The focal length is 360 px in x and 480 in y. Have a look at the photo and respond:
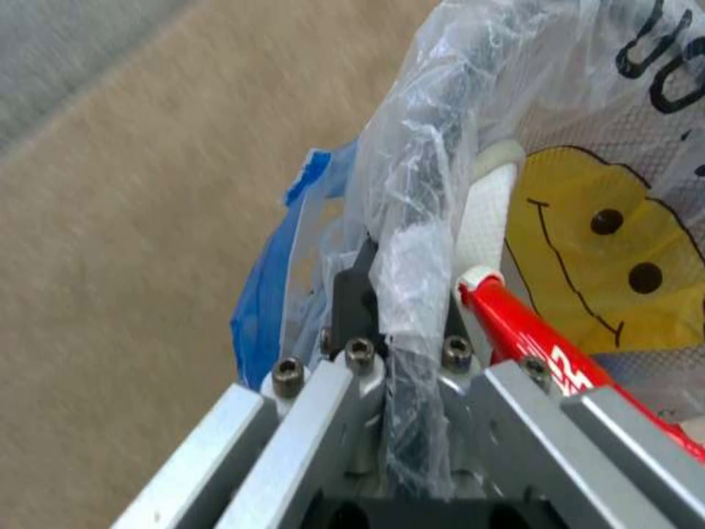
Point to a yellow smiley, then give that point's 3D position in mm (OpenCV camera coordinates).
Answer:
[603, 256], at (147, -3, 208)

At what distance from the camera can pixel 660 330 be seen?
19.0cm

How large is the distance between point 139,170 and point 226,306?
0.543 feet

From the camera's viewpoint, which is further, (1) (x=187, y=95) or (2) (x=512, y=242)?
(1) (x=187, y=95)

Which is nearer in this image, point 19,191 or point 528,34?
point 528,34

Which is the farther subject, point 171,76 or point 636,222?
point 171,76

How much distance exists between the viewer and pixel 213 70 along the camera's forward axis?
52.6 centimetres

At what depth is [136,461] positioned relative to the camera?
33.1 centimetres

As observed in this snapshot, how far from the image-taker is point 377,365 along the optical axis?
0.324 feet

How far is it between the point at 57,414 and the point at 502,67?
404mm

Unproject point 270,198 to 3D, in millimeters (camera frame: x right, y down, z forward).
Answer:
(-110, -66, 485)

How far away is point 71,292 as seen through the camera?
0.358 metres

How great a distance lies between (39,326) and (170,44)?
1.108 ft

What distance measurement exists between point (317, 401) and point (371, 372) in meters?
0.021

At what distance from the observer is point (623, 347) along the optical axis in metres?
0.204

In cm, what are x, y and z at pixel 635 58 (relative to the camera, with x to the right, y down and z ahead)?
(11.7, -6.3, 14.7)

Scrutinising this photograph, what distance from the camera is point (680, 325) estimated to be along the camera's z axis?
0.600 feet

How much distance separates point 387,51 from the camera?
0.688m
